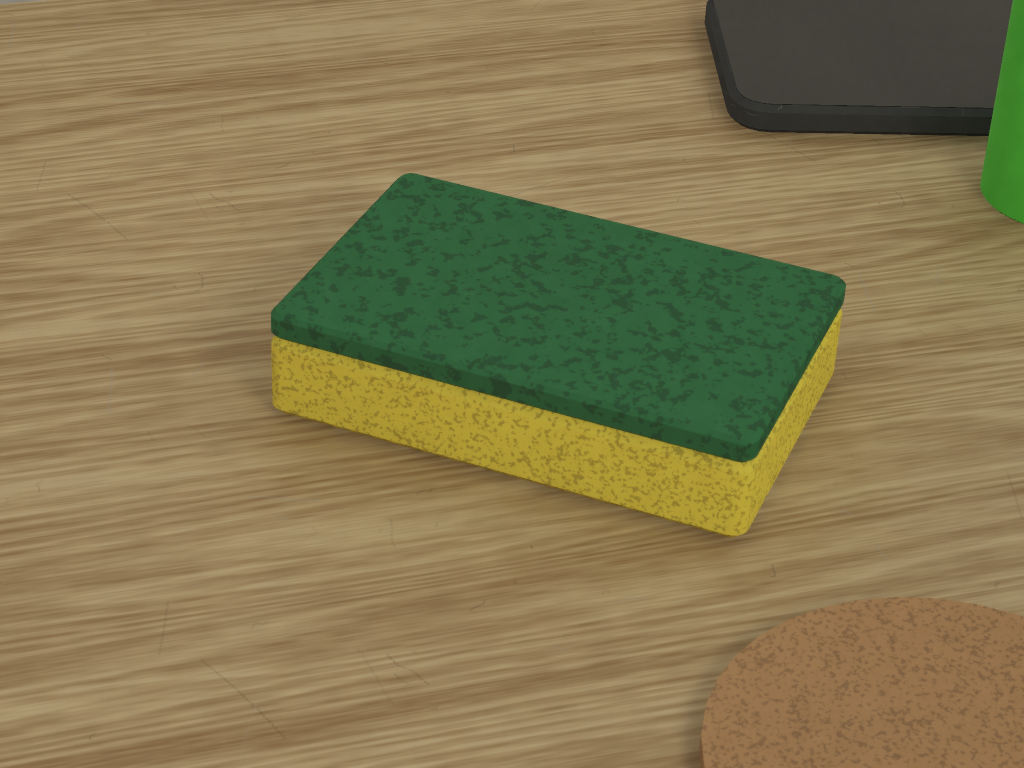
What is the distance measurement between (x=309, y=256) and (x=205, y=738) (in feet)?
0.552

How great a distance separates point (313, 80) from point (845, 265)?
161 mm

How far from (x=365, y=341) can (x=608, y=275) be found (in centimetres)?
5.9

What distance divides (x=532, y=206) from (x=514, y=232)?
0.013m

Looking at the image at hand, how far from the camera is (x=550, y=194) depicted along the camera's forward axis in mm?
588

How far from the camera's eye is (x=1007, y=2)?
67.6 centimetres

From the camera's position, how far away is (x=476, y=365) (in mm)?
476

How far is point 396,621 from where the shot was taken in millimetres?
448

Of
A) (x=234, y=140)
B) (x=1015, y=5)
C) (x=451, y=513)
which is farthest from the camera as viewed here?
(x=234, y=140)

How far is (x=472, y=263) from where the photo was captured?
0.509 metres

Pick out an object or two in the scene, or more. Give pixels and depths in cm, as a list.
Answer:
- sponge [561,350]: 48.2 cm

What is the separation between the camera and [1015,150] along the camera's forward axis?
0.578 metres

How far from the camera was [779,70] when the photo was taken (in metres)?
0.633

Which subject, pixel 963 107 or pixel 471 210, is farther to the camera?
pixel 963 107

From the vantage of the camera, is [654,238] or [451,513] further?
[654,238]

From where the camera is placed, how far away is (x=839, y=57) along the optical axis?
641 millimetres

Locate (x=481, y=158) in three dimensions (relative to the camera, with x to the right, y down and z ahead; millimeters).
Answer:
(-8, -58, 602)

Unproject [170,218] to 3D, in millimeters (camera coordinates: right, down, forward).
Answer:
(-84, -40, 570)
